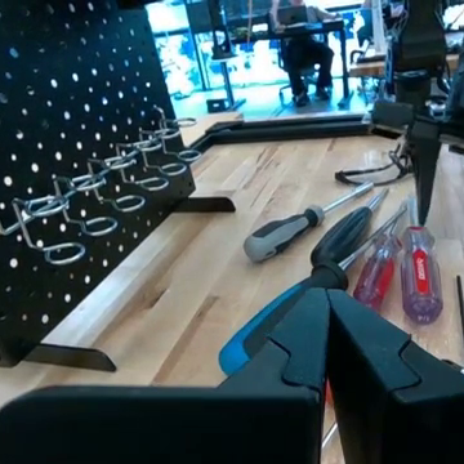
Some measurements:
distance, fingertips to the peg board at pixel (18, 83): 30.6 centimeters
distance camera to the handle at pixel (273, 237): 41.6 centimeters
lateral correction for the handle at pixel (273, 237): left
